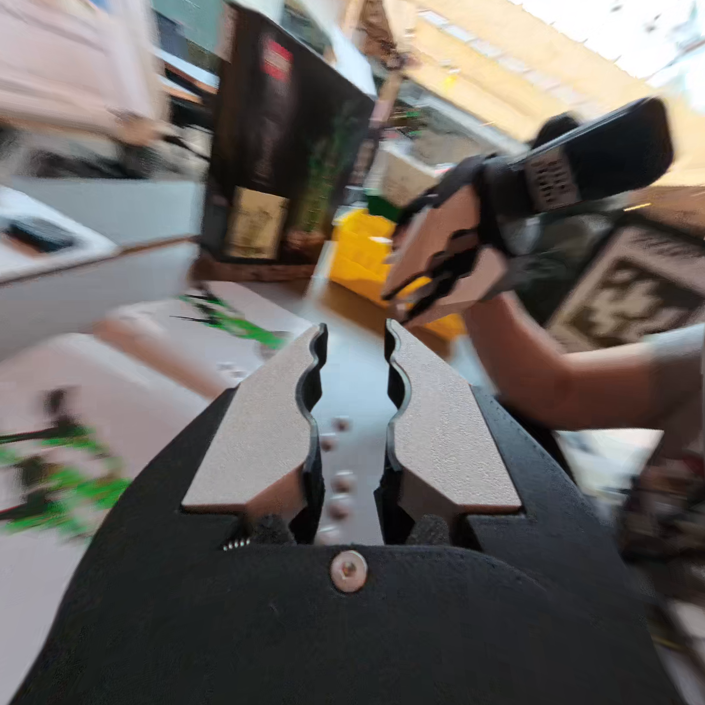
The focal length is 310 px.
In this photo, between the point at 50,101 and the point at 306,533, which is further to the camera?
the point at 50,101

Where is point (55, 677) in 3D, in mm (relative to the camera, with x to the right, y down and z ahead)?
(-41, 45, 44)

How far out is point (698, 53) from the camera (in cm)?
411.0

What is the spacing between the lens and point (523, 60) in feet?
15.567

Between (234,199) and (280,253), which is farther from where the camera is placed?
(280,253)

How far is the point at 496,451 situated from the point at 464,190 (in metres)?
0.186

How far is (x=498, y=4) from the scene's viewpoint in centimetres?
459.9

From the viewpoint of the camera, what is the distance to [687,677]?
0.756 feet

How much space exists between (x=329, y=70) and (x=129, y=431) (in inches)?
15.87

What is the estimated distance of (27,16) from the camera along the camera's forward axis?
222mm

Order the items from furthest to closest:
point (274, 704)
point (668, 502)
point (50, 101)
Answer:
point (668, 502)
point (50, 101)
point (274, 704)

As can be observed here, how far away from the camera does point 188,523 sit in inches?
2.42

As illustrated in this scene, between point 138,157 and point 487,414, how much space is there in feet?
9.223

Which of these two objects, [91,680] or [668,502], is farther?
[668,502]

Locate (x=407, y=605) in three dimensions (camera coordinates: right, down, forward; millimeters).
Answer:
(8, 37, 46)

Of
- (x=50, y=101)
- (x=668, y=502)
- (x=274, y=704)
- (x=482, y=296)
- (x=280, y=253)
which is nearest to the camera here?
(x=274, y=704)

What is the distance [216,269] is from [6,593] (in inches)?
13.25

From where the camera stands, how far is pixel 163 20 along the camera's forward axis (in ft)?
8.367

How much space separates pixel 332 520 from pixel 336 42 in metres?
1.523

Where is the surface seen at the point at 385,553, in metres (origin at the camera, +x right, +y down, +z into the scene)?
(0.006, 0.034, 0.052)

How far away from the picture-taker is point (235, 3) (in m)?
0.281

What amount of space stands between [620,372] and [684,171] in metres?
6.747

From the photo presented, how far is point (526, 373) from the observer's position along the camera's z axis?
0.380 m
